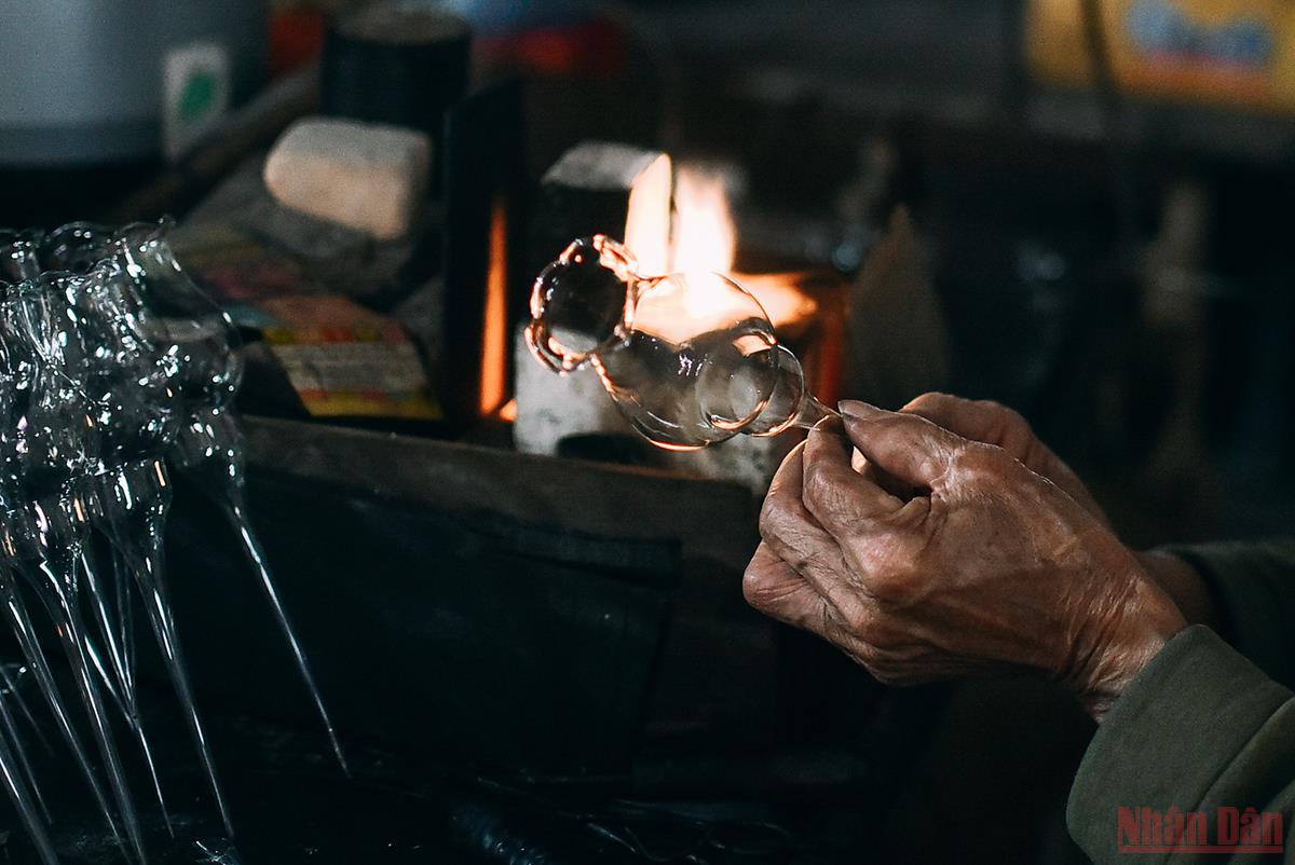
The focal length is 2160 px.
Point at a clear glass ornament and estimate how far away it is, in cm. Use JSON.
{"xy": [668, 348], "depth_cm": 73.1}
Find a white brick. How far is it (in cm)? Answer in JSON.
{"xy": [351, 174], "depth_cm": 95.4}
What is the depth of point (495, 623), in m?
0.738
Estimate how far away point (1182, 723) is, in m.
0.669
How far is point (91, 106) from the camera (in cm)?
103.4
